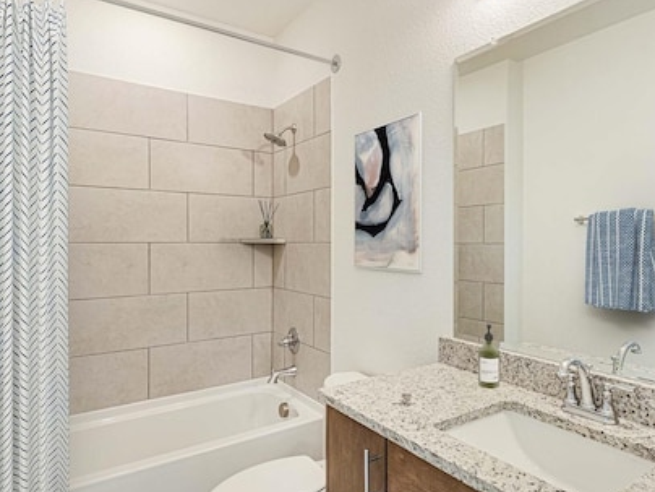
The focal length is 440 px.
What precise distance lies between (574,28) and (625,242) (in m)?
0.64

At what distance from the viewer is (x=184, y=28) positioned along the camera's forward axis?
9.06ft

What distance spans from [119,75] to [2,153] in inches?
42.0

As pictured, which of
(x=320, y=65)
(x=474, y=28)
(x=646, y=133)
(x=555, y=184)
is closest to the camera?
(x=646, y=133)

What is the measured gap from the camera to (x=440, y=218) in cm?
163

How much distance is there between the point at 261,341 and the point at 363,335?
1.08 meters

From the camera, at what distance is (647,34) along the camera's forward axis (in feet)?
3.36

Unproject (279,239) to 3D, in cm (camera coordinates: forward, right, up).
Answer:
(284, -27, 4)

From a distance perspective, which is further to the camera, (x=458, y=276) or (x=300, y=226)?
(x=300, y=226)

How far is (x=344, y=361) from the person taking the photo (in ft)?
7.35

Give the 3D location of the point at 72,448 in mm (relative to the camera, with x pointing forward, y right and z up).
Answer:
(2442, -1233, -1006)

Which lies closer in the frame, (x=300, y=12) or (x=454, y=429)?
(x=454, y=429)

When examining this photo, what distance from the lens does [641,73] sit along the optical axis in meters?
1.04

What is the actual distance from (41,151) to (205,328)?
4.44 ft

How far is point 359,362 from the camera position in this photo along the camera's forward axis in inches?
83.5

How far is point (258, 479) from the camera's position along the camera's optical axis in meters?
1.72

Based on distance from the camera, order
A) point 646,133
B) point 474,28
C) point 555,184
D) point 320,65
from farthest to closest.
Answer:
point 320,65
point 474,28
point 555,184
point 646,133

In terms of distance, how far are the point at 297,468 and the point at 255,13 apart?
2.44 m

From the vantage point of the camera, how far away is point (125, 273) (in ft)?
8.62

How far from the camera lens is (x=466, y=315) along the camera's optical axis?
1.52 m

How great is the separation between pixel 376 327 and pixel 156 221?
57.0 inches

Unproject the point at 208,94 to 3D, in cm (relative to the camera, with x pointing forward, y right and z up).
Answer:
(283, -69, 91)

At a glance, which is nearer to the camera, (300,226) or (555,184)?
(555,184)
